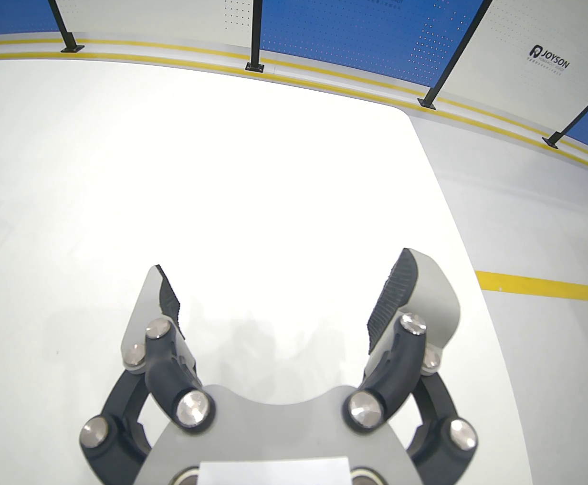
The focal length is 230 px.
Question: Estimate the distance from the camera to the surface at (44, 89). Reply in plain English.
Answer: About 316 millimeters from the camera.

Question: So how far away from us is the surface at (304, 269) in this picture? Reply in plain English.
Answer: Its depth is about 235 millimeters.

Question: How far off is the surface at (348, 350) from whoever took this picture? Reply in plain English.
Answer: Maybe 201 millimeters.

